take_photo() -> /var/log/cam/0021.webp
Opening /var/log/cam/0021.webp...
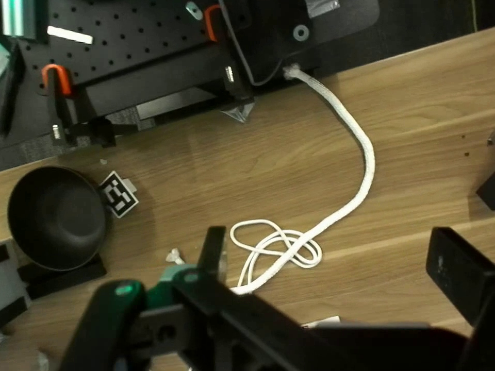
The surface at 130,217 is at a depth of 67 cm.
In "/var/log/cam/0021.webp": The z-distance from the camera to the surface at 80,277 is 68 cm.
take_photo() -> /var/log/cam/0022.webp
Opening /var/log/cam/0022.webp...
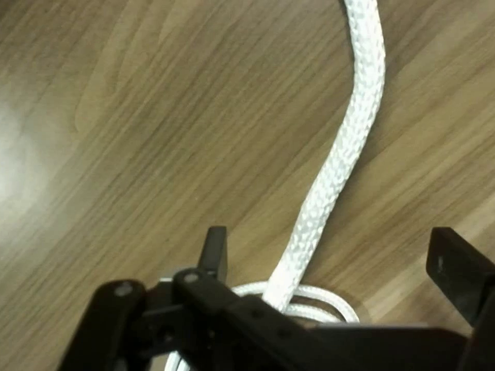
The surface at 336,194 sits 18 cm from the camera.
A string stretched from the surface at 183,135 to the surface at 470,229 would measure 15 cm.
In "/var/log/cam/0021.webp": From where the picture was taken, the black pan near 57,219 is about 67 cm away.
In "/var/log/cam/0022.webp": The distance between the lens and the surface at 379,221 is 19 cm.
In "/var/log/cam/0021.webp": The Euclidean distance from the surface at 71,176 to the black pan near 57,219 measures 9 cm.
